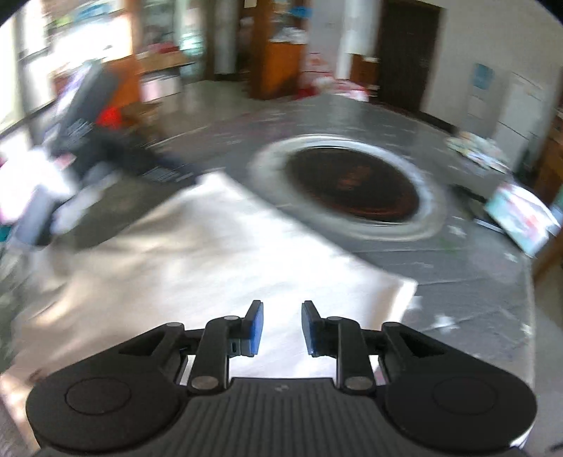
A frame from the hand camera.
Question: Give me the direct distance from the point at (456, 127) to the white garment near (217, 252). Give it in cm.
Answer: The distance is about 429.2 centimetres.

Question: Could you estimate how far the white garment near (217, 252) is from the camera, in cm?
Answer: The depth is 24.6 centimetres.

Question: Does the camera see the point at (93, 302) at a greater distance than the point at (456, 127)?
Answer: no

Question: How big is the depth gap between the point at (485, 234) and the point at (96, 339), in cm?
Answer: It's 15.4 centimetres farther away.

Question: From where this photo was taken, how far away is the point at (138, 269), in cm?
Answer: 22.0 centimetres.

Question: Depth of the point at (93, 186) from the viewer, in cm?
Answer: I'd estimate 18.9 centimetres.

